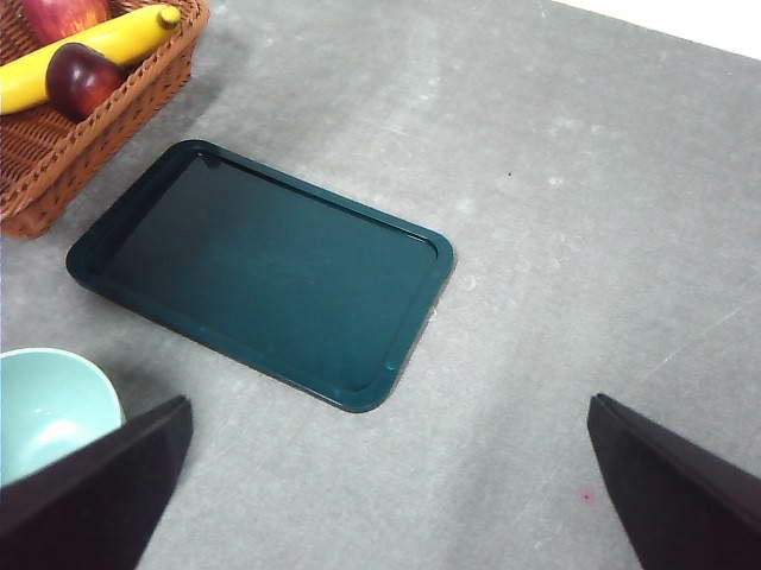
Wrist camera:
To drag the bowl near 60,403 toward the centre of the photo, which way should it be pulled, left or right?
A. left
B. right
B.
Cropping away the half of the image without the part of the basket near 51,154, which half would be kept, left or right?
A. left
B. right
A.
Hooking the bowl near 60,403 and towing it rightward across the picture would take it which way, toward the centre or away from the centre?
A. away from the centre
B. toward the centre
B.
